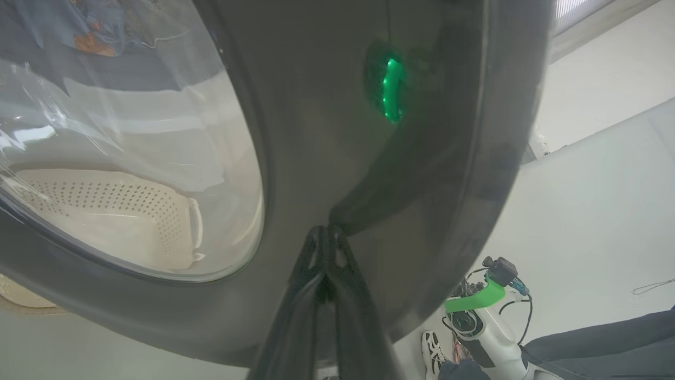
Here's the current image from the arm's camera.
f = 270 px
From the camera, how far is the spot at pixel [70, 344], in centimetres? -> 41.3 cm
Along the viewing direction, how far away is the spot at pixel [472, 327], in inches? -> 16.5 in
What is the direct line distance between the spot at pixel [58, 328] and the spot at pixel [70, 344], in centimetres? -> 3.5 cm
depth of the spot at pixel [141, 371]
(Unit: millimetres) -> 461 mm
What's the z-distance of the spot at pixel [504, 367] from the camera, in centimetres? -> 42.1 cm
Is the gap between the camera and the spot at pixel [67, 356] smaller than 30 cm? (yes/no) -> no
